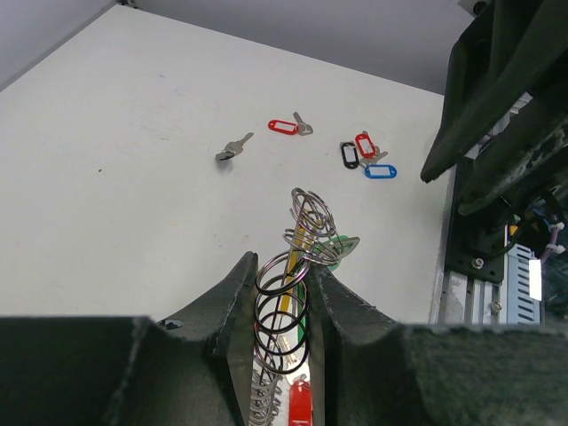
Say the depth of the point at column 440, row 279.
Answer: Maybe 426 millimetres.
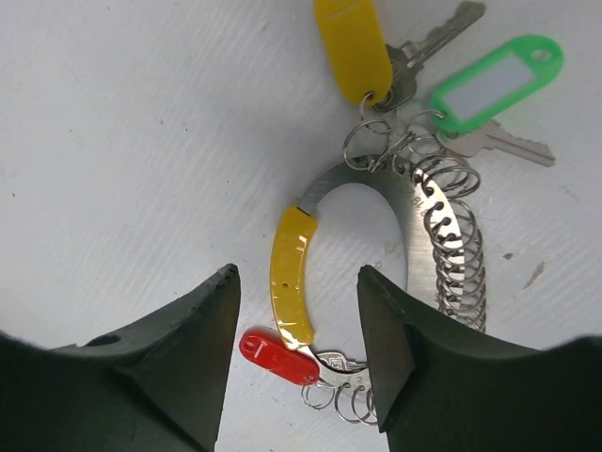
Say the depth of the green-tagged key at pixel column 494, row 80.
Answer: Maybe 139 millimetres.
